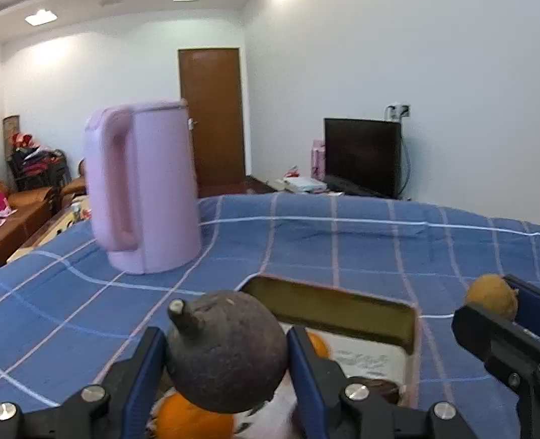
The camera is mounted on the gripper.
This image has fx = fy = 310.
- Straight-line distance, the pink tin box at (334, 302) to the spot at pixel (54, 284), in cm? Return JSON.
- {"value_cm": 31.8}
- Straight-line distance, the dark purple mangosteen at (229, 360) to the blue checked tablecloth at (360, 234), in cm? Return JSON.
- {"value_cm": 36.1}
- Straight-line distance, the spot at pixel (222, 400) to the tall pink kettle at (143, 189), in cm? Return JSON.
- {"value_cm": 29.5}
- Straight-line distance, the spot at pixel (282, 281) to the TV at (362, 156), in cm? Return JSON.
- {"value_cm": 172.4}
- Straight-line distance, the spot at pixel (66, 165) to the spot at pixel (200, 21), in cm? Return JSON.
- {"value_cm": 275.3}
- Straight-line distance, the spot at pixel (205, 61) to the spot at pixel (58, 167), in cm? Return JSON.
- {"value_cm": 244.7}
